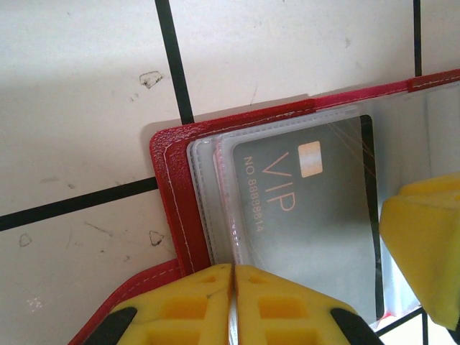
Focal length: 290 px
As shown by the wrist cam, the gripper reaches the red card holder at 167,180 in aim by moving up.
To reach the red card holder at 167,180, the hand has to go left.
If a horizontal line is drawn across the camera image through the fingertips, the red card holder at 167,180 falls above it.
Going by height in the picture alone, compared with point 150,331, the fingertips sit higher.
